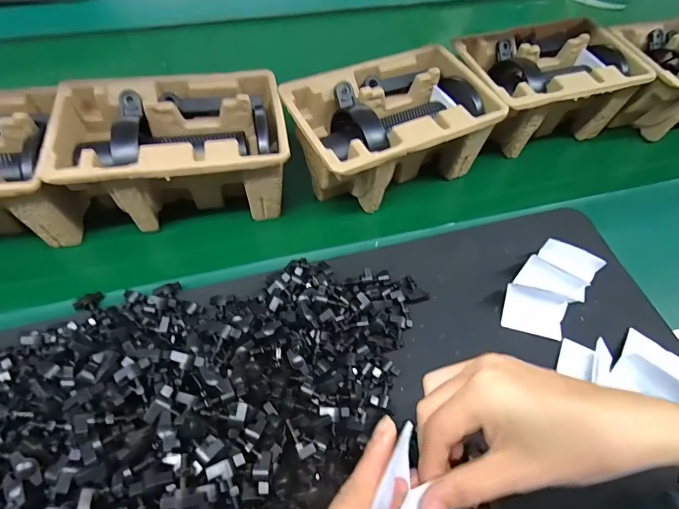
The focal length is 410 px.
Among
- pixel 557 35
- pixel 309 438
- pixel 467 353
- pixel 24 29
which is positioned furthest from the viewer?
pixel 24 29

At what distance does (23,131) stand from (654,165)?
0.851m

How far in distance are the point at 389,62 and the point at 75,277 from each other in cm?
45.0

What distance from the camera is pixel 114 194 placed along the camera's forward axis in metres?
0.408

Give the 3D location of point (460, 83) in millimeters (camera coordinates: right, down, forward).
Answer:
(144, -202, 484)

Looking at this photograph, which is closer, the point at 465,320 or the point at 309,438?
the point at 309,438

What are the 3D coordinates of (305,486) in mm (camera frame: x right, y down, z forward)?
(-25, 171, 301)

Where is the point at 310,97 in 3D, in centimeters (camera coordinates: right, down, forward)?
(-3.2, -17.7, 46.3)

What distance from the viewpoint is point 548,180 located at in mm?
643

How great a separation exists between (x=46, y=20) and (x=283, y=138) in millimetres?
774

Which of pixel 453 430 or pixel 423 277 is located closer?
pixel 453 430

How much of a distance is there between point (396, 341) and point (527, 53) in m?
0.418

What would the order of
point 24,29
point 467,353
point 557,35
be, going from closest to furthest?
point 467,353
point 557,35
point 24,29

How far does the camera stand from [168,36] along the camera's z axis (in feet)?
3.171

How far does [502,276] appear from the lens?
455mm

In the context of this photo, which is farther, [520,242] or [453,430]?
[520,242]

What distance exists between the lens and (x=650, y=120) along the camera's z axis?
22.85 inches

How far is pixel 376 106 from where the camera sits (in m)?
0.489

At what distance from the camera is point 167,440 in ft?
0.864

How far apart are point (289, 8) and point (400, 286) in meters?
0.866

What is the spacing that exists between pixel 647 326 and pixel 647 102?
0.319m

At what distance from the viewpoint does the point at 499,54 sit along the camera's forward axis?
1.751 ft

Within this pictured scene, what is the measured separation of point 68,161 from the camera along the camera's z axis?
400 millimetres
